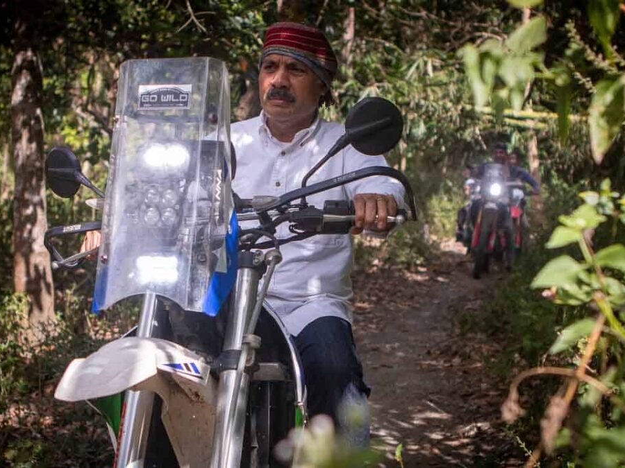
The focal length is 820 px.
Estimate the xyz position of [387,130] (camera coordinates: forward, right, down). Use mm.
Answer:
(2457, 223, -312)

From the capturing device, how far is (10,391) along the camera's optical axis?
544 cm

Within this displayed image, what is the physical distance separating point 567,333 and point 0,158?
14014 millimetres

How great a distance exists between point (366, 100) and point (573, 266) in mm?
1350

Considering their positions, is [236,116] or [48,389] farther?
[236,116]

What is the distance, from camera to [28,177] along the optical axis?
7.26m

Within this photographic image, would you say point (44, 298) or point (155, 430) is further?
point (44, 298)

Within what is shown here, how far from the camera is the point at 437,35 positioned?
10.4 metres

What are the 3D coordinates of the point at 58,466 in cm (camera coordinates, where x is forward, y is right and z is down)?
(450, -140, 129)

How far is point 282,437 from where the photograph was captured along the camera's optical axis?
251 centimetres

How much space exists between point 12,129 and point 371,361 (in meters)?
3.94

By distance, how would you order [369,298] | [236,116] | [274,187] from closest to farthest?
1. [274,187]
2. [236,116]
3. [369,298]

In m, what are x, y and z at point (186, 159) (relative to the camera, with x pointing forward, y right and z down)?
(2.22, -0.34, -0.20)

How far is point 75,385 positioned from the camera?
5.93ft

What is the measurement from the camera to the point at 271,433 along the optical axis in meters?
2.49

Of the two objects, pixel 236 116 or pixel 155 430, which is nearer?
pixel 155 430

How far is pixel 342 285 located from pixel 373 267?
29.3 ft

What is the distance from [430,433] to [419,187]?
13533mm

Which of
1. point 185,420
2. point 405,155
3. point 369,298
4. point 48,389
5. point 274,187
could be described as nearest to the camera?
point 185,420

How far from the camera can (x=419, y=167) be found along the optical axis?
22.6 m

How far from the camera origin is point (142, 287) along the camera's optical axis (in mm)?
2098

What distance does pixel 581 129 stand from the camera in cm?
685

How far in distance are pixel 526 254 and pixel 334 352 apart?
8.51 m
